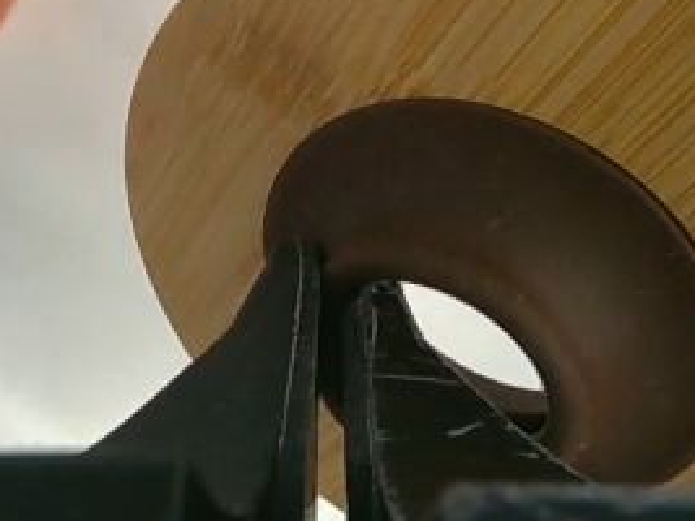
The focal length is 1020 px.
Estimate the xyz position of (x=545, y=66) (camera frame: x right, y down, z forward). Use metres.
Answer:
(0.022, -0.021, 0.110)

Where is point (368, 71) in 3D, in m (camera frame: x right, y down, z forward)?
(0.003, -0.023, 0.122)

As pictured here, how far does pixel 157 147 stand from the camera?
0.148m

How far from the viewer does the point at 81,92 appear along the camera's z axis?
0.409 metres

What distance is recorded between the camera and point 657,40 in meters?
0.102

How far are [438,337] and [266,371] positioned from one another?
0.370m

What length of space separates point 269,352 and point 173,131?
52 millimetres

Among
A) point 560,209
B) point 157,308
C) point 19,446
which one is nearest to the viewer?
point 560,209

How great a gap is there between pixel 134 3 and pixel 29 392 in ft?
0.539

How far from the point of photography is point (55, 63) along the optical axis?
40.6 cm

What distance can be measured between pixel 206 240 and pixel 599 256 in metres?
0.062

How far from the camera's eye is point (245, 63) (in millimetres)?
132

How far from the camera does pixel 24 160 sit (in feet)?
1.303

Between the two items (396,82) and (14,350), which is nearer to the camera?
(396,82)

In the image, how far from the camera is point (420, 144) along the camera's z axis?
4.86 inches

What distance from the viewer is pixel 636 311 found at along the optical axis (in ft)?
0.391

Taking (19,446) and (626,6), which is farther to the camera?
(19,446)

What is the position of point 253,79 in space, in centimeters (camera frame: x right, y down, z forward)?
(-1.2, -2.4, 13.2)

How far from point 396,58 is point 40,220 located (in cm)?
30.6

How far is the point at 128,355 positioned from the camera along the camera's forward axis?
40.7 centimetres

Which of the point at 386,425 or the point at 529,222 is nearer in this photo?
the point at 386,425

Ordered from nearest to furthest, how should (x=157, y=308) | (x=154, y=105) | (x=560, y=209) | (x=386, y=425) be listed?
(x=386, y=425) < (x=560, y=209) < (x=154, y=105) < (x=157, y=308)

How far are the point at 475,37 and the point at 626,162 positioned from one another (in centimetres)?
2.1
